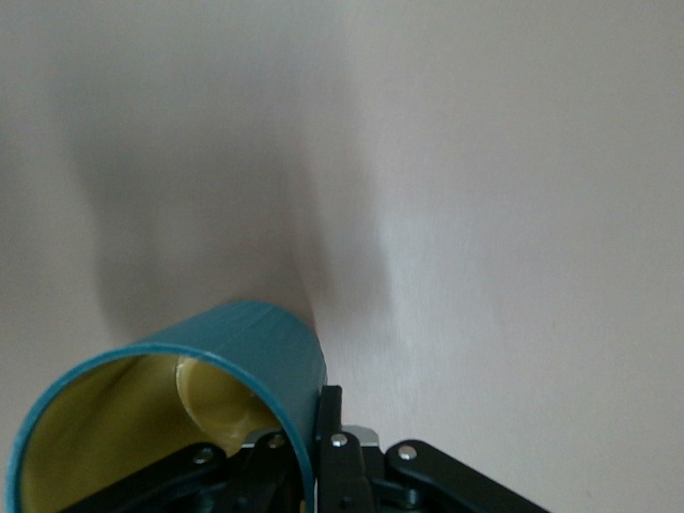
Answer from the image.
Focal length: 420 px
As far as I can tell, the spot at pixel x=215, y=377 is 182 millimeters from the camera.
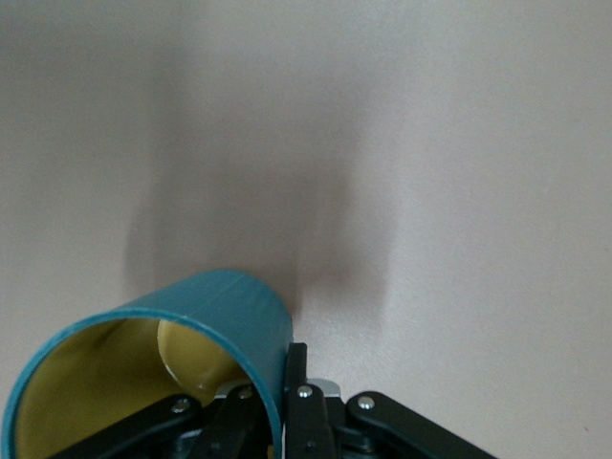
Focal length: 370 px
As far as I can tell, the spot at pixel x=519, y=358 is 196 millimeters from the camera.
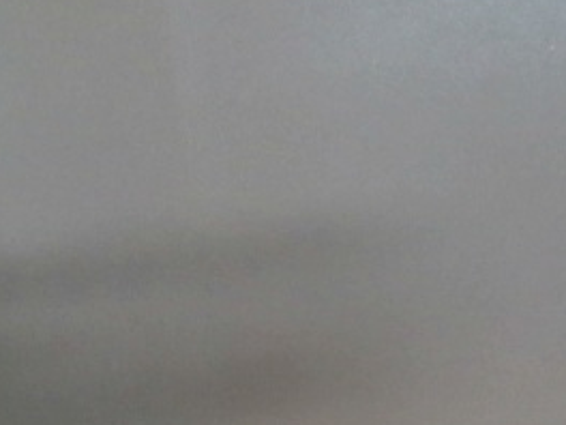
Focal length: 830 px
As far as I can tell, the spot at pixel x=447, y=174 is 600 millimeters from the camera.
